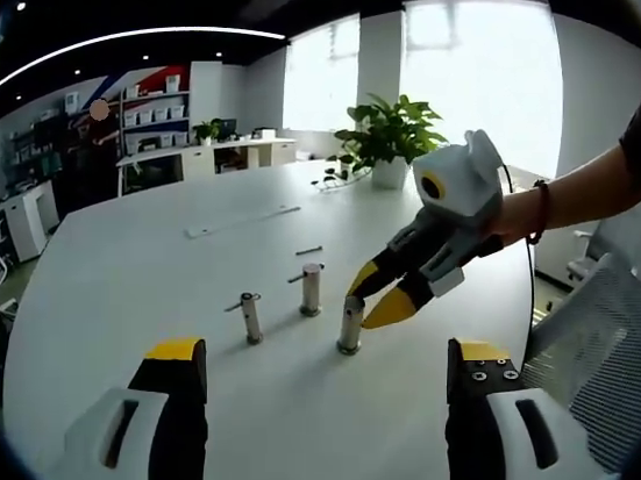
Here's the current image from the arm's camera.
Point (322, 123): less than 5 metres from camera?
Yes.

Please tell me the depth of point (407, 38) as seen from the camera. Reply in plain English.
The camera sees point (407, 38) at a depth of 2.04 metres.

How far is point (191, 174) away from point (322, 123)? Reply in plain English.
The direct distance between point (191, 174) and point (322, 123) works out to 2.19 metres.

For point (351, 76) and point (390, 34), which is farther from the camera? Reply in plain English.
As for point (351, 76) and point (390, 34), the farther away is point (351, 76).

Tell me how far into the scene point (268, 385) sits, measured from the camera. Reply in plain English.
The distance from the camera to point (268, 385) is 0.20 metres.

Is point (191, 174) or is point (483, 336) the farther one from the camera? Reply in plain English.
Ranking point (191, 174) and point (483, 336) by depth, the farther comes out as point (191, 174).

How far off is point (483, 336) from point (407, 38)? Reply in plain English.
The distance of point (407, 38) from point (483, 336) is about 3.18 metres.

